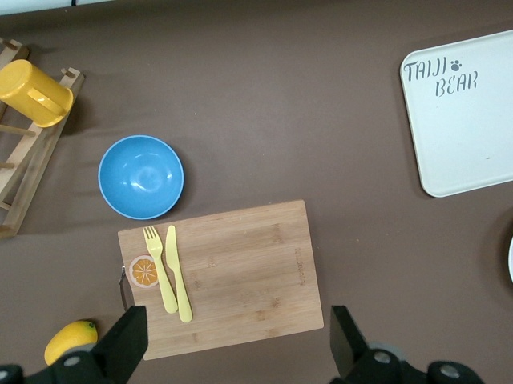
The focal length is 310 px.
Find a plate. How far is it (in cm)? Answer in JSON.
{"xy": [139, 170], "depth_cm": 52.9}
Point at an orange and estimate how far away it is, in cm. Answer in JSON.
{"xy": [141, 271], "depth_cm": 53.6}
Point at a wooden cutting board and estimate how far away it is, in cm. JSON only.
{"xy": [246, 259], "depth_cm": 54.6}
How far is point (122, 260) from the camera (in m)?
0.551
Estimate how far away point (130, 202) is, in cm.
51.8
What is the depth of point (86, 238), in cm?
54.6
